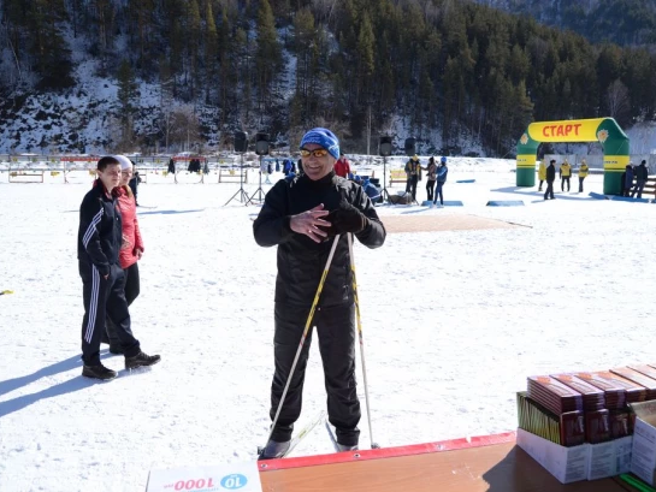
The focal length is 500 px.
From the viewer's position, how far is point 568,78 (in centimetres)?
7319

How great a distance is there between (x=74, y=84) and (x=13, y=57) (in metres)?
9.28

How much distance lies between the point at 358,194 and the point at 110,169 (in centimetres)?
182

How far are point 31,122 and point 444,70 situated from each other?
53.1 meters

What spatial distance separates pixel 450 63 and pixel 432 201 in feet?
190

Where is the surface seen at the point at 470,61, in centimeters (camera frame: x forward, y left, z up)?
(6935, -1936, 2515)

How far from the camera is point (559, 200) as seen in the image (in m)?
17.8

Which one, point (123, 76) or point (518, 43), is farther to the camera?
point (518, 43)

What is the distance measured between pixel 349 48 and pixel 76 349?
232 feet

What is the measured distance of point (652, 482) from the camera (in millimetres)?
1612

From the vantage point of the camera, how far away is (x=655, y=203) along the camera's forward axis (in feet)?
55.0

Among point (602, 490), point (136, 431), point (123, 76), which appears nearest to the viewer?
point (602, 490)

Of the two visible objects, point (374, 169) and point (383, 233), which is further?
point (374, 169)

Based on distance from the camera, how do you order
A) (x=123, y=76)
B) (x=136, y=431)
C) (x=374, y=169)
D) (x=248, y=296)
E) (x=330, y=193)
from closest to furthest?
(x=330, y=193), (x=136, y=431), (x=248, y=296), (x=374, y=169), (x=123, y=76)

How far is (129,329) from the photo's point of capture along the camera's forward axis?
3.71 m

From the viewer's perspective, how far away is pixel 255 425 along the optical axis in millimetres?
3006

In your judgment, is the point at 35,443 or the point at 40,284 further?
the point at 40,284

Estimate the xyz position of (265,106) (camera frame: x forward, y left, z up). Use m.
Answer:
(62.02, 7.78, 17.30)

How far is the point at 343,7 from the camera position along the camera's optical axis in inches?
2997

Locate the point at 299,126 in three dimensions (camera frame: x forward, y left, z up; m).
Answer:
(59.57, 3.45, 14.15)

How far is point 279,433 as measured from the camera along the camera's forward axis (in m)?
2.58

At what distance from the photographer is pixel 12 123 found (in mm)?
54554

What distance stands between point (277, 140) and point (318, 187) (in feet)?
193
